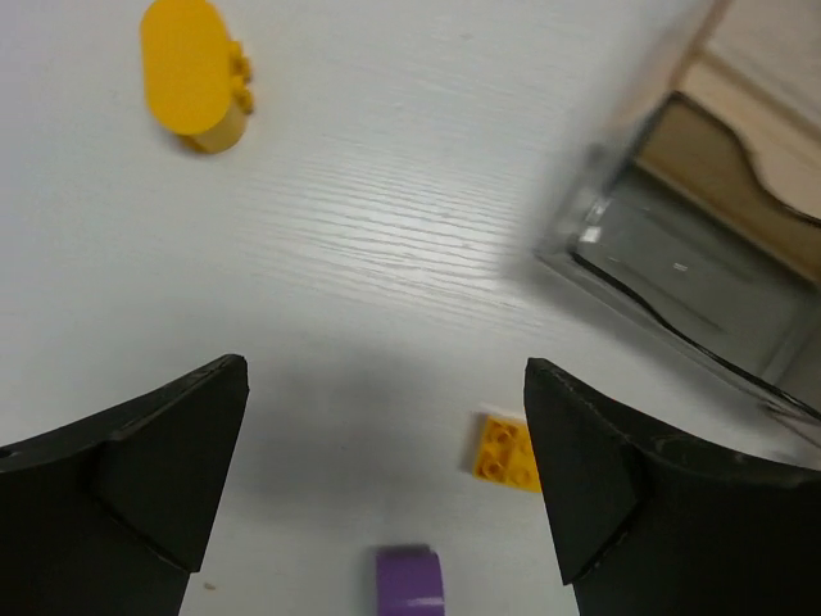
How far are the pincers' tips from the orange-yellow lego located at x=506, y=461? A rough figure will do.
128 mm
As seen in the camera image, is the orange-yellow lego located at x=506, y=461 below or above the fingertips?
below
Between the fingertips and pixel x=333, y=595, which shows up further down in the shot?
pixel x=333, y=595
